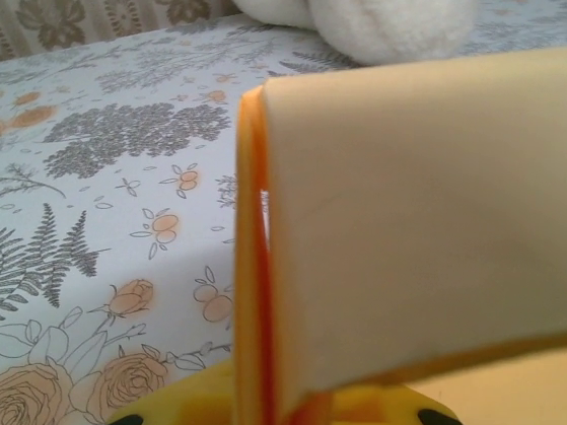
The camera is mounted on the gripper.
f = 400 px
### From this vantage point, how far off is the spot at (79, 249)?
The spot at (79, 249) sits about 18.9 cm away.

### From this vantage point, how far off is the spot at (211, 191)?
The spot at (211, 191) sits about 21.2 cm away.

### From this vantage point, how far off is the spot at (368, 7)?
The spot at (368, 7) sits about 24.3 cm away.

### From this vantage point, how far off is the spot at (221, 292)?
The spot at (221, 292) sits about 16.3 cm away.

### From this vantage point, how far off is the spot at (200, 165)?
The spot at (200, 165) sits about 22.9 cm away.

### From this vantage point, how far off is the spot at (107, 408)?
The spot at (107, 408) sits about 13.2 cm away.

